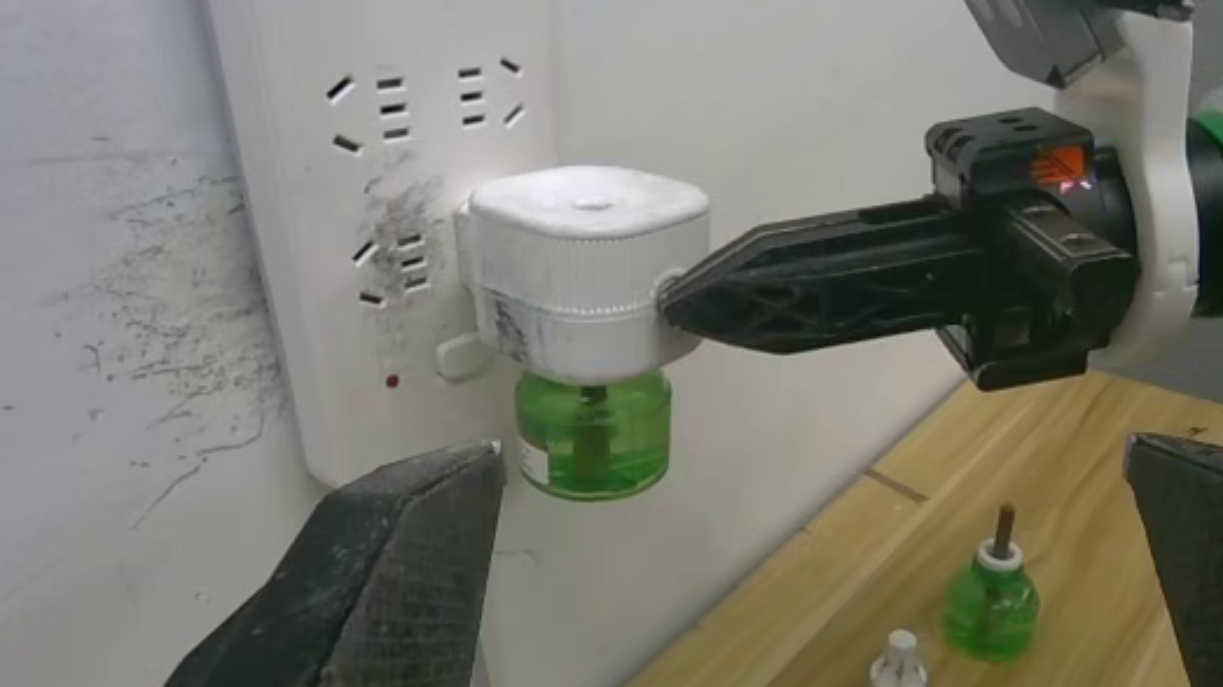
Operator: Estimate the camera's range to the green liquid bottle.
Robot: 0.218 metres
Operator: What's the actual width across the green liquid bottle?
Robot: 0.036 metres
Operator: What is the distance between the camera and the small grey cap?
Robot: 0.391 metres
